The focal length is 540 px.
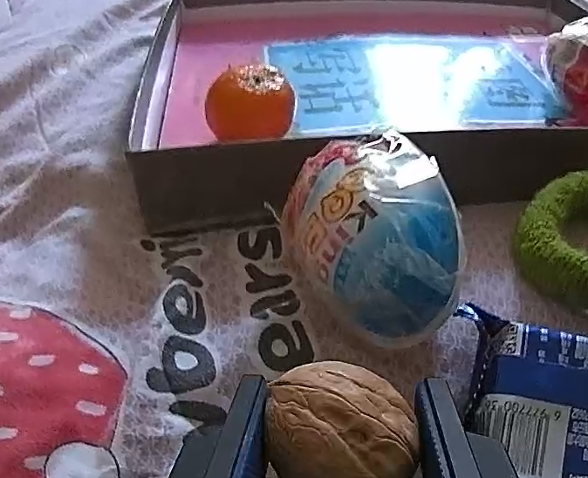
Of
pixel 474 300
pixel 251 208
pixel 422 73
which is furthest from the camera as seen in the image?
pixel 422 73

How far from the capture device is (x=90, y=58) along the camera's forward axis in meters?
0.322

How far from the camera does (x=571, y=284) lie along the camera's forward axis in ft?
0.526

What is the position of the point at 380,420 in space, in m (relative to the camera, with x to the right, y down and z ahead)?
(0.017, 0.036, 0.102)

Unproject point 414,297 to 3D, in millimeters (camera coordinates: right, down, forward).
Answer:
(30, 15, 133)

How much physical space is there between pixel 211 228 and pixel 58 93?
15.8 cm

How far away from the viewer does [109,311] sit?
6.92 inches

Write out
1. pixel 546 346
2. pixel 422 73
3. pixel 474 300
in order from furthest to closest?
pixel 422 73 → pixel 474 300 → pixel 546 346

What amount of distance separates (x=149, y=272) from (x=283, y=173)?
62mm

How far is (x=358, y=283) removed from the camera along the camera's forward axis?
0.138 m

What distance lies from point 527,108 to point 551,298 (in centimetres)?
14.8

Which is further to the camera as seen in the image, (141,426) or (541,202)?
(541,202)

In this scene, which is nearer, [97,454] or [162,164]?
[97,454]

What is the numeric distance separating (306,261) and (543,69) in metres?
0.261

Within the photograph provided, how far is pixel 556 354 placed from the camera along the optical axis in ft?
0.429

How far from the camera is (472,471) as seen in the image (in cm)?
8.3

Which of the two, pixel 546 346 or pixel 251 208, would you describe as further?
pixel 251 208

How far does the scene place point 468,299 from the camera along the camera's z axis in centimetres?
17.5

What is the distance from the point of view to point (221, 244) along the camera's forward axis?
201mm

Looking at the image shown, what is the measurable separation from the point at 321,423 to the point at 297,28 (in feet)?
1.035

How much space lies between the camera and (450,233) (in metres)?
0.136

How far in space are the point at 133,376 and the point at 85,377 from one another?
16 mm

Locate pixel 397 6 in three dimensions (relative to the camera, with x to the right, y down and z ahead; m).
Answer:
(0.075, -0.178, 0.378)
